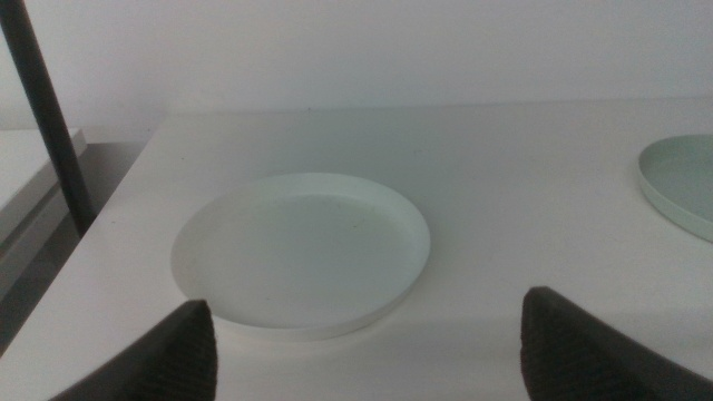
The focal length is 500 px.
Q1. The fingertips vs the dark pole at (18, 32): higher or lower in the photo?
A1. Lower

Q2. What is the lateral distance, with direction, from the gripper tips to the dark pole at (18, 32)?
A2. Left: 25.9cm

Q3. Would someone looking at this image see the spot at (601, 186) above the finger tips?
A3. Yes

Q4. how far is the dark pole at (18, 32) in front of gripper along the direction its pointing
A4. Approximately 30.6cm

